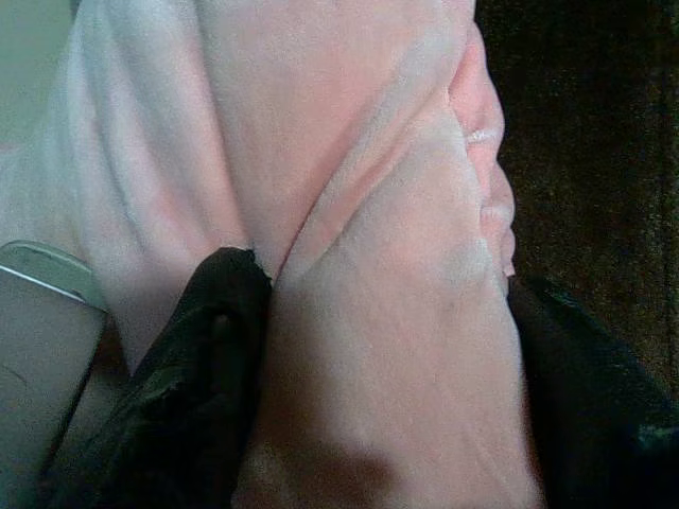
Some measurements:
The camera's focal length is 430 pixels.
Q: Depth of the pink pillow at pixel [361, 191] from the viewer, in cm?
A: It's roughly 7.7 cm from the lens.
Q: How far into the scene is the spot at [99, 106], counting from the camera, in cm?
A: About 11.0 cm from the camera.
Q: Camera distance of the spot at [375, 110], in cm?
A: Roughly 8.0 cm.
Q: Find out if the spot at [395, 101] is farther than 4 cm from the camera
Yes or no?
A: Yes.
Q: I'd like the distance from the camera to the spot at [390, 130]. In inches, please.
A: I'd estimate 3.1 in.
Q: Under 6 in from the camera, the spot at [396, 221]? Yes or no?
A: Yes.
